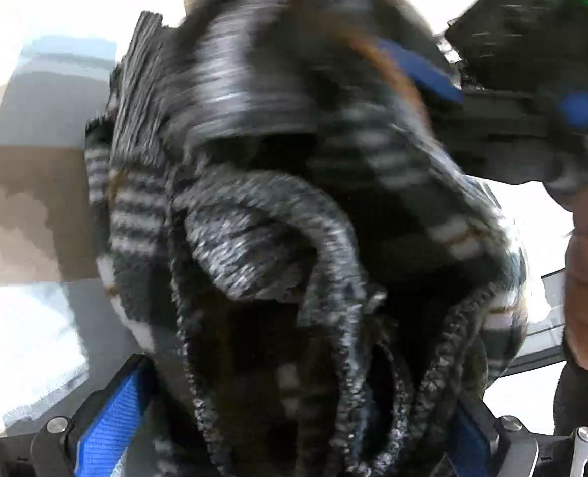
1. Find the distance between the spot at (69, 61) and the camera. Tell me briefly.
Estimated at 15.3 centimeters.
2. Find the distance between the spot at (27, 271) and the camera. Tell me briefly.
Estimated at 10.8 centimeters.
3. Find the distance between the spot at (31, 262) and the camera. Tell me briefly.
Estimated at 11.0 centimeters.
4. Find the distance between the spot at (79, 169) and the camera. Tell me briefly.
Estimated at 14.5 centimeters.
